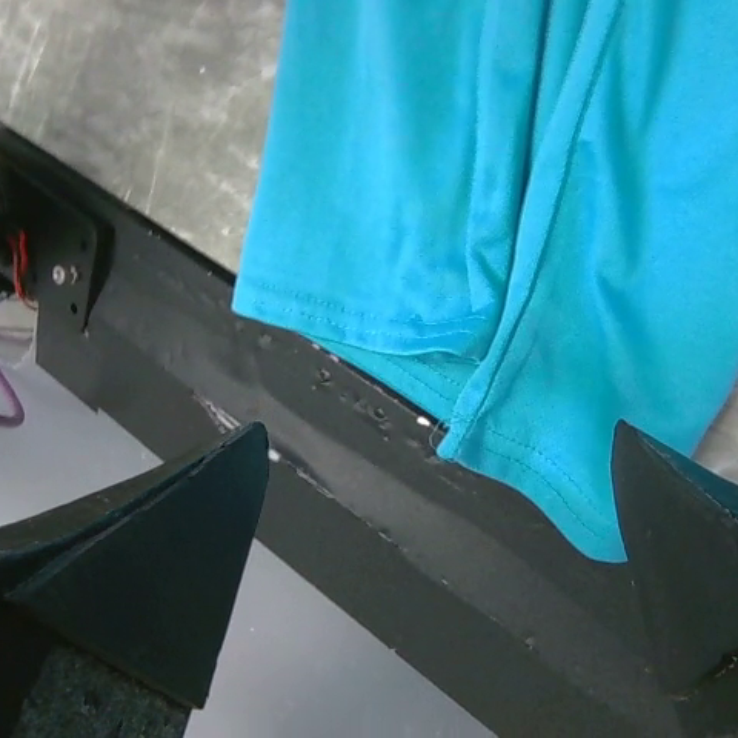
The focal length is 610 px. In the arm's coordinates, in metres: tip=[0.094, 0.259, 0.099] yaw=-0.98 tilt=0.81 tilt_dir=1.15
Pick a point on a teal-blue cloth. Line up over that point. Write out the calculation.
Teal-blue cloth: at (535, 208)
Where the gripper would land: (550, 379)
Error right in the picture ≈ -0.006 m
Error up in the picture ≈ 0.058 m
Picture right, in the arm's axes = (cos(yaw), sin(yaw)) = (cos(-0.98), sin(-0.98)) = (0.557, -0.830)
Picture up, in the arm's axes = (-sin(yaw), cos(yaw)) = (0.830, 0.557)
Move = error right * picture right + error up * picture up = -0.006 * (0.557, -0.830) + 0.058 * (0.830, 0.557) = (0.045, 0.037) m
Goal = tip + move = (0.094, 0.259) + (0.045, 0.037) = (0.139, 0.296) m
Distance to move = sqrt(0.045^2 + 0.037^2) = 0.058 m
Lined up before the move (within 0.02 m)? 0.058 >= 0.02, so no
